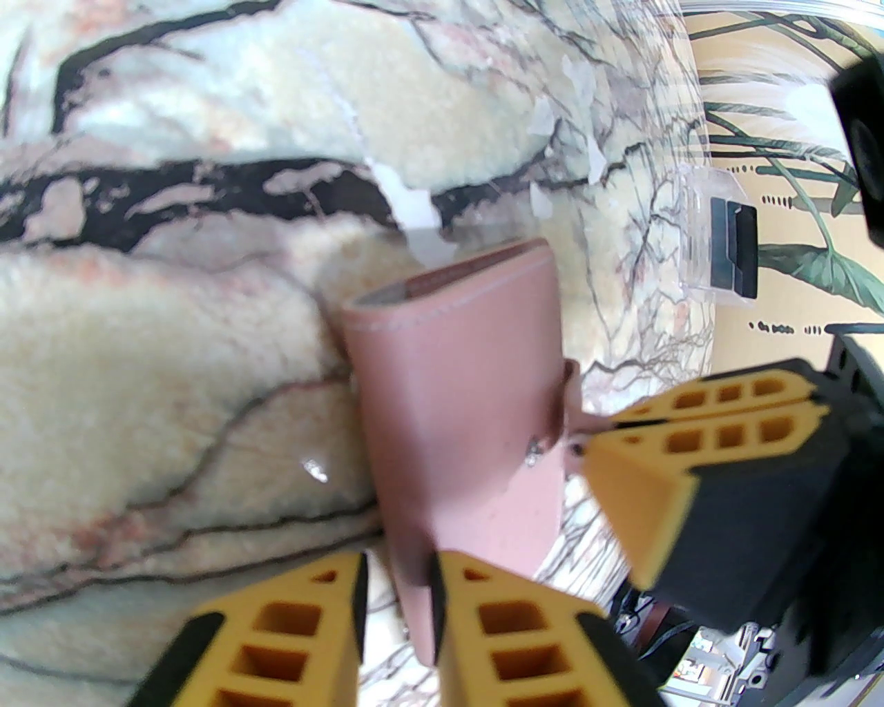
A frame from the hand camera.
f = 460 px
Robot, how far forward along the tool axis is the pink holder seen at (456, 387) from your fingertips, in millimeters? Roughly 11 millimeters.
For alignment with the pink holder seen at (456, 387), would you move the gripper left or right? Right.
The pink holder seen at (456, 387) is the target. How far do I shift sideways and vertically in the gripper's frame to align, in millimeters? Right 16 millimeters, then up 35 millimeters.
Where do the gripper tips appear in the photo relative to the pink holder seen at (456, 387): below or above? Below.
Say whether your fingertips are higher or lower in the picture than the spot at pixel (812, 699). Higher.
